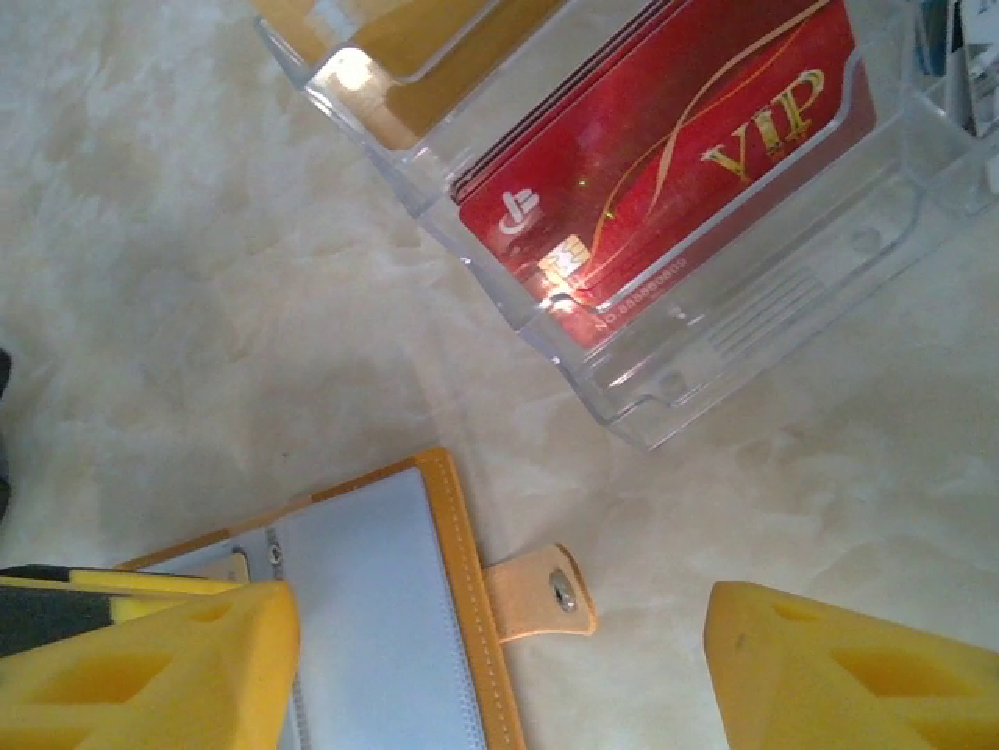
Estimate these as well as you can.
Prompt: Which object, the strap or the red VIP credit card, has more distance to the camera?
Response: The strap

Prompt: How wide must the gripper open to fit around the strap? No need to be exact.
Response: Approx. 0.03 metres

Prompt: Find the distance between the bare table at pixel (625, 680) and the camera. No need to be exact.
Response: Approx. 0.17 metres

